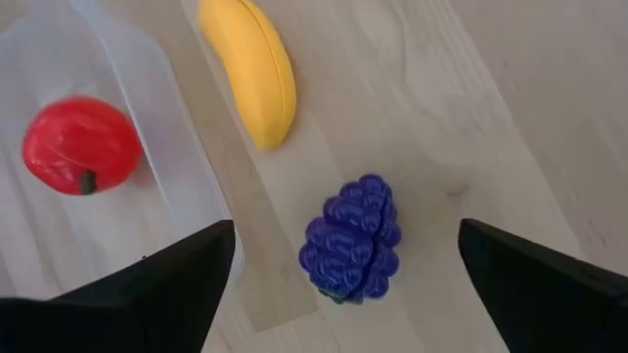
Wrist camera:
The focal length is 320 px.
Suppose the banana located at (236, 25) is rotated so it points at the red fruit located at (81, 150). Does it then point right or left in the camera's view?
Answer:
left
Suppose the gripper grabbed at its current spot and missed the banana located at (236, 25); from the camera's view, was the banana located at (236, 25) to the left or right of the miss?
Answer:
left
